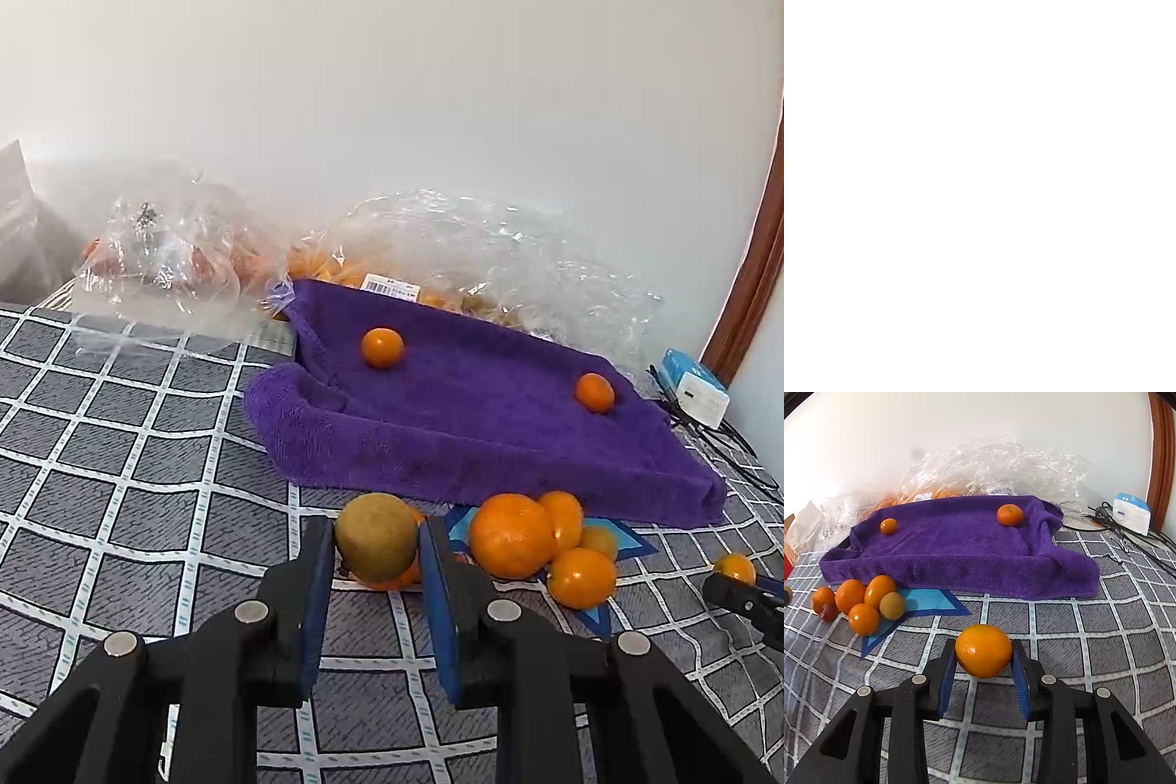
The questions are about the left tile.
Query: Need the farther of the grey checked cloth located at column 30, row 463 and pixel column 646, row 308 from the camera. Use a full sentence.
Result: Comparing how far the grey checked cloth located at column 30, row 463 and pixel column 646, row 308 are from the camera, the farther is pixel column 646, row 308.
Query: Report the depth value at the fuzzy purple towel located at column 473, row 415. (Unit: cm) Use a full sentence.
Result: The fuzzy purple towel located at column 473, row 415 sits 30.9 centimetres from the camera.
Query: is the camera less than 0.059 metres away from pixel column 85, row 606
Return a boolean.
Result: false
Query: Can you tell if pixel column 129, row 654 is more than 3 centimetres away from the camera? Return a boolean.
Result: true
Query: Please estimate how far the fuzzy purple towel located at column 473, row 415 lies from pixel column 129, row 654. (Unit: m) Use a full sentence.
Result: The direct distance between the fuzzy purple towel located at column 473, row 415 and pixel column 129, row 654 works out to 0.275 metres.
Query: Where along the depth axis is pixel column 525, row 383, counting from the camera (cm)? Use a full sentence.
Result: The camera sees pixel column 525, row 383 at a depth of 39.1 centimetres.
